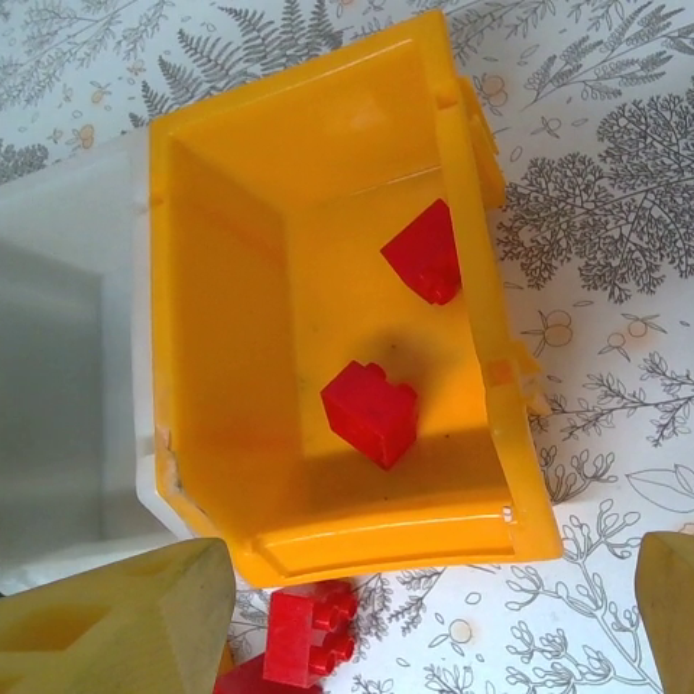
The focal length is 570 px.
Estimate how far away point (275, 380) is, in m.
0.243
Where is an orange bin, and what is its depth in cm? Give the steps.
Location: (221, 288)
Edge pixels: (286, 69), (369, 573)
Size in pixels = sqrt((369 - 286)**2 + (573 - 69)**2) = 511 px
Real size ~ 18.1 cm
Distance = focal length * real size / size in pixels = 570 * 18.1 / 511 = 20.2 cm
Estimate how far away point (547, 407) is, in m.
0.219
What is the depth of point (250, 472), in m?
0.214
